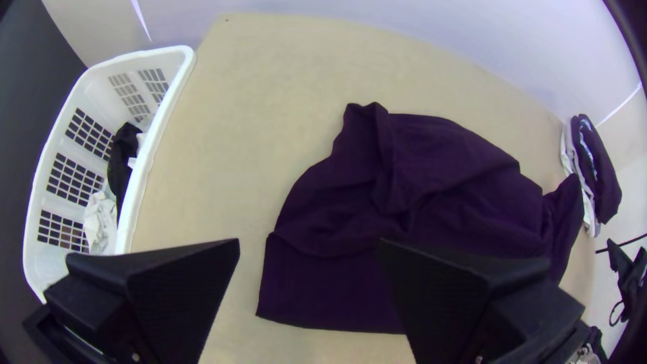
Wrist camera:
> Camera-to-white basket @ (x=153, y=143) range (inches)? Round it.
11 in
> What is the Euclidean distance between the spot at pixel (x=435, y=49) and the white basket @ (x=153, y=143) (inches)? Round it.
22 in
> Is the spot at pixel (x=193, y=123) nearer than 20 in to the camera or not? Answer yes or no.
yes
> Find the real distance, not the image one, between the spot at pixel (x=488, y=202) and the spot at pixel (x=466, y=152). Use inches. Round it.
3 in
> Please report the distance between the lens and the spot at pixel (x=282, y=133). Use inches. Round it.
11 in
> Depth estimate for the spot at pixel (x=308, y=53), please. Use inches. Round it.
13 in
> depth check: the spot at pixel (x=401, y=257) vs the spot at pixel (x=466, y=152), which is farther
the spot at pixel (x=466, y=152)
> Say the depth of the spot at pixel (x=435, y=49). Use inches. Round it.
15 in
